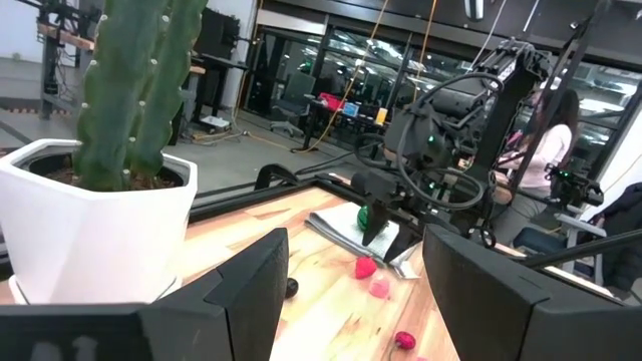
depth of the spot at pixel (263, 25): 195.3 inches
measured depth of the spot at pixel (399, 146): 17.0 inches
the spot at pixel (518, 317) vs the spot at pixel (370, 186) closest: the spot at pixel (518, 317)
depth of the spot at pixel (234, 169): 128.1 inches
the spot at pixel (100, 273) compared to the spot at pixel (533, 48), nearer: the spot at pixel (100, 273)
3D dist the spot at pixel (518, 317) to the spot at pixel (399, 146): 15.1 inches
